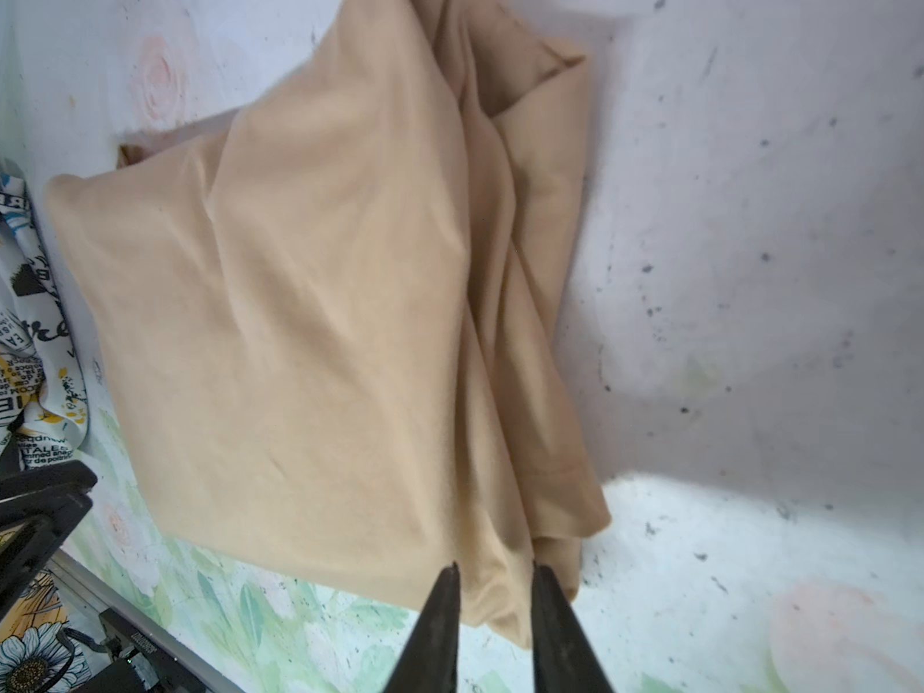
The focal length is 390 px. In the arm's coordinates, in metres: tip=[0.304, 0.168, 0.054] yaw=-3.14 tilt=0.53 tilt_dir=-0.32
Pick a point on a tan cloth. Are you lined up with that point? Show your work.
Tan cloth: pixel (317, 268)
Going straight down, the gripper lands at: (513, 551)
Error right in the image ≈ -0.062 m
Error up in the image ≈ 0.068 m
Image right, in the arm's axes = (cos(yaw), sin(yaw)) = (cos(-3.14), sin(-3.14)) = (-1.000, -0.002)
Image up, in the arm's axes = (-sin(yaw), cos(yaw)) = (0.002, -1.000)
Move = error right * image right + error up * image up = -0.062 * (-1.000, -0.002) + 0.068 * (0.002, -1.000) = (0.062, -0.068) m
Goal = tip + move = (0.304, 0.168) + (0.062, -0.068) = (0.366, 0.100) m
Length of the move = sqrt(0.062^2 + (-0.068)^2) = 0.092 m
Lined up (within 0.02 m)? 0.092 >= 0.02, so no
